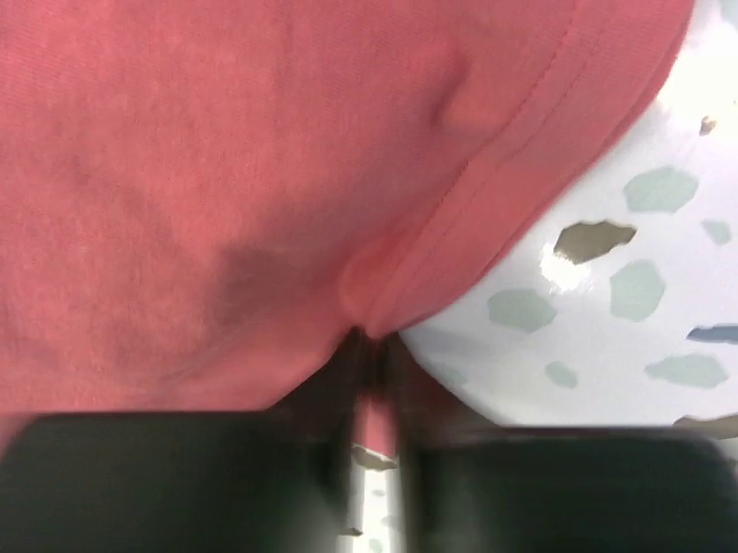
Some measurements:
Quick check: how far is the spot at pixel (x=688, y=332) from the spot at pixel (x=560, y=191)? Report lengths in inches. No need to be exact. Format: JSON
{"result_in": 2}
Is the spot at pixel (x=118, y=107) at a shallower depth than the spot at pixel (x=363, y=360)? Format: JSON
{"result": true}
Need to know the nearer one: the spot at pixel (x=198, y=199) or the spot at pixel (x=703, y=289). Format: JSON
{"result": "spot at pixel (x=198, y=199)"}
Okay, how far behind the spot at pixel (x=257, y=485) does the spot at pixel (x=688, y=332) sit? Report lengths in inches. No need to be exact. Format: JSON
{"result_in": 4}
